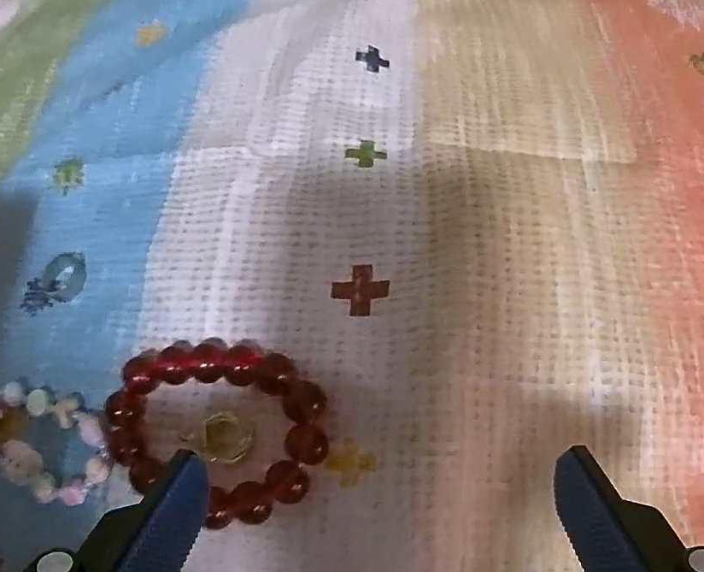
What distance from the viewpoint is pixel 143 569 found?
0.077 m

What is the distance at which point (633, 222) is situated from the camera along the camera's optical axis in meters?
0.182

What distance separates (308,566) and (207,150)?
0.168m

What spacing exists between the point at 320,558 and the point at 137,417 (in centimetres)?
7.9

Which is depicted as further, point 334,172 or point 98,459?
point 334,172

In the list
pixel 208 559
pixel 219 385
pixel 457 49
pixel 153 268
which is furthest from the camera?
pixel 457 49

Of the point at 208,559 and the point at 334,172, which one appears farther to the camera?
the point at 334,172

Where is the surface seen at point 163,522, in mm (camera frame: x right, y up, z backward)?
(-37, -44, -88)

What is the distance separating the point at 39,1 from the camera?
326 millimetres

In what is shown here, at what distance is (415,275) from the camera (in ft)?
0.591

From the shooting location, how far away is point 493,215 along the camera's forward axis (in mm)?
188

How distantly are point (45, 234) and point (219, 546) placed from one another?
159 millimetres

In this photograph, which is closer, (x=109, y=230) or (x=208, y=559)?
(x=208, y=559)

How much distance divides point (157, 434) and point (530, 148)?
0.178m

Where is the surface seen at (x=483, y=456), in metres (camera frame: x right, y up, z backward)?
(0.040, -0.052, -0.151)

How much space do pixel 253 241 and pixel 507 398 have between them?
0.349 feet

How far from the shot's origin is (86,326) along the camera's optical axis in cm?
18.8

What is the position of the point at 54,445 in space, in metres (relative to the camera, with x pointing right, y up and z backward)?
(-0.113, -0.057, -0.168)

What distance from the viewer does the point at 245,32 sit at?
9.96 inches

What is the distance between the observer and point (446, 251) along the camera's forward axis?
183 mm

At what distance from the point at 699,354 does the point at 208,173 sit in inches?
8.04

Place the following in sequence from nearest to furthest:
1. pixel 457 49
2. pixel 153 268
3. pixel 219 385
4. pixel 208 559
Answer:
pixel 208 559
pixel 219 385
pixel 153 268
pixel 457 49

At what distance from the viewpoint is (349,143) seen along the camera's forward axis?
0.210 m
